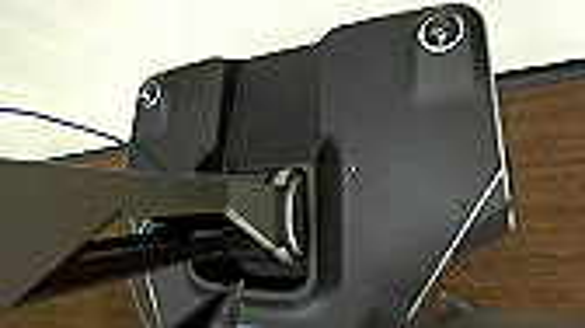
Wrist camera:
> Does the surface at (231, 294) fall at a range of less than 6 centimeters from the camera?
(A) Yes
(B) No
(B)
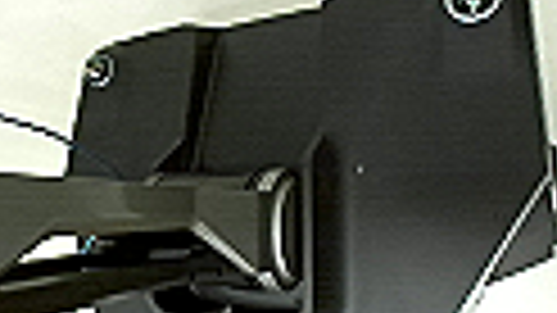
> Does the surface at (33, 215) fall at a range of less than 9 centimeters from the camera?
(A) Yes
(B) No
(B)
